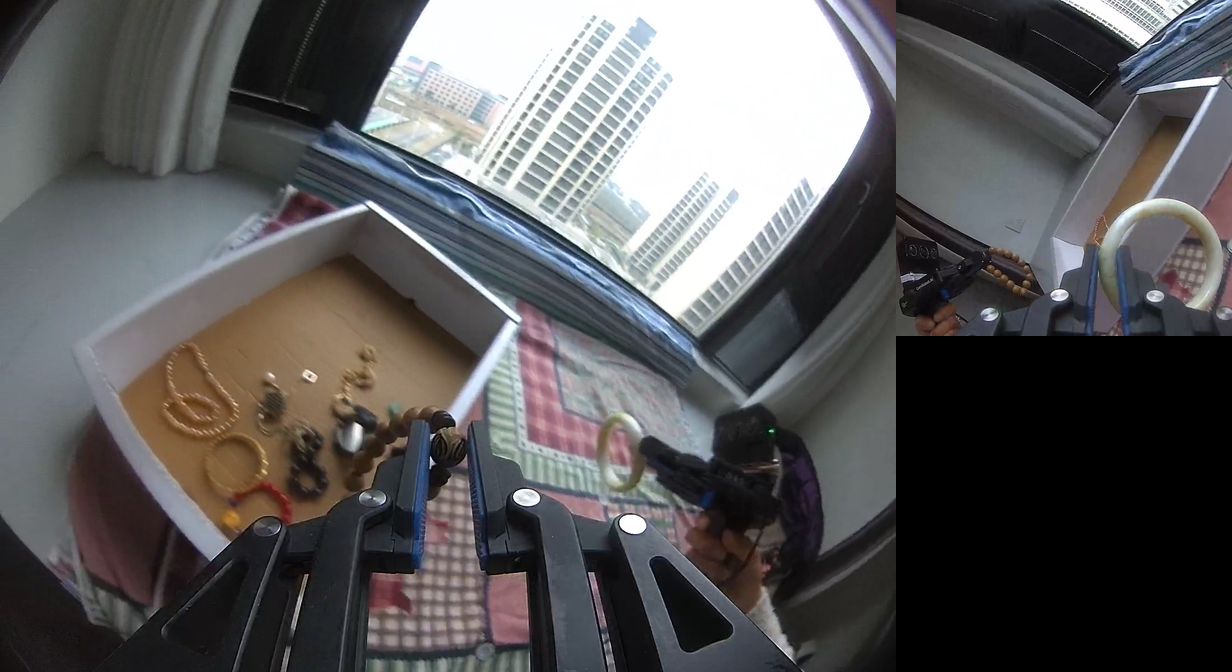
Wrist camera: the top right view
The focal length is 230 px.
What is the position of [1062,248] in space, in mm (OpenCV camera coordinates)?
(-9, 213, 589)

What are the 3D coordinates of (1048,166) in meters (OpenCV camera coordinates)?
(-0.088, -0.010, 1.264)

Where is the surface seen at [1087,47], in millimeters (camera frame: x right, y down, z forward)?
(74, -489, 833)

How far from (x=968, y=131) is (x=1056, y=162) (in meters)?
0.525

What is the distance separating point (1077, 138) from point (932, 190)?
813mm

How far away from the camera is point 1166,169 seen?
0.292 metres

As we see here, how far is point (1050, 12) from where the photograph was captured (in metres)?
0.722

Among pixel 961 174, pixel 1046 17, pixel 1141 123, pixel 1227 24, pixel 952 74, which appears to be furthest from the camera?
pixel 961 174

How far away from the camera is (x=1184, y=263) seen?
0.286 meters

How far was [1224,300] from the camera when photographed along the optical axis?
189 millimetres

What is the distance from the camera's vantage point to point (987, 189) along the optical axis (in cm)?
116.8

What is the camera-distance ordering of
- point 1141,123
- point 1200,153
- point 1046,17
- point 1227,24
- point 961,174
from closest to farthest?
1. point 1200,153
2. point 1227,24
3. point 1141,123
4. point 1046,17
5. point 961,174

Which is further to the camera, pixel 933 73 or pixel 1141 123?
pixel 933 73

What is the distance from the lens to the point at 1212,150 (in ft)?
0.932

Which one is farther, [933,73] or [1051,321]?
[933,73]

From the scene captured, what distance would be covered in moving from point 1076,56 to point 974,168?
0.747 meters

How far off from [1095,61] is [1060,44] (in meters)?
0.169

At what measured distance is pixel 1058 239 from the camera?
2.058 feet

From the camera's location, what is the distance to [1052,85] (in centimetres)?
93.9

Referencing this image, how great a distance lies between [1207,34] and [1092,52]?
1.733 ft

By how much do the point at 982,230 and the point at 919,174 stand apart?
1.556 ft

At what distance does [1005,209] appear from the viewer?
118.4 cm

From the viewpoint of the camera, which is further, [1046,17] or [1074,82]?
[1074,82]
